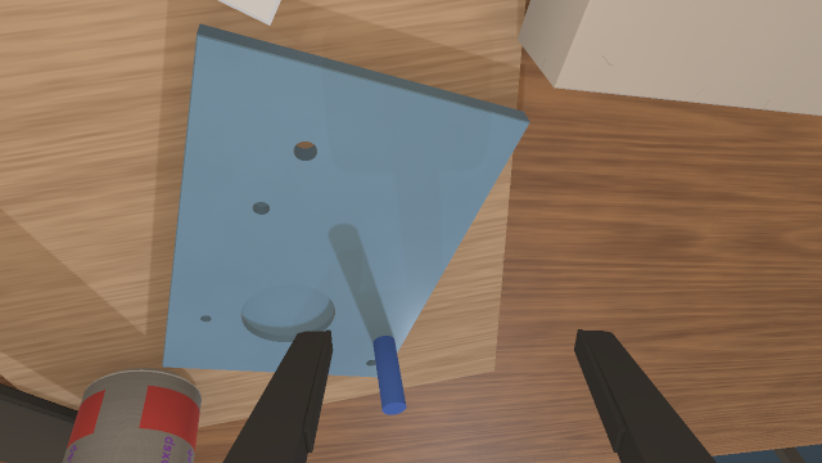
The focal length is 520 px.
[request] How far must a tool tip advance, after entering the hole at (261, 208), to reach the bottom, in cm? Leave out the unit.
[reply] 0.5
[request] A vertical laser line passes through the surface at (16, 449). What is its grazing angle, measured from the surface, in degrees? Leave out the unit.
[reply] 90
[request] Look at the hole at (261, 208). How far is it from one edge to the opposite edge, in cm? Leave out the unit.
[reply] 0.7
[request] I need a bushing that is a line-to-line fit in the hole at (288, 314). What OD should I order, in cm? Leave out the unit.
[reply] 5.0
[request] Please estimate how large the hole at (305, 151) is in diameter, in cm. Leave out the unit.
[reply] 1.0
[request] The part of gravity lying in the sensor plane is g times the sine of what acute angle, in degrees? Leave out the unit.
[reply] 45
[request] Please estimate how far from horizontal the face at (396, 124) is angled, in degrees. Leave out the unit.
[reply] 0
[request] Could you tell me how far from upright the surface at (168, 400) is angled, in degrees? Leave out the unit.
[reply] 0
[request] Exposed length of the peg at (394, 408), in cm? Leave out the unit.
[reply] 4.3
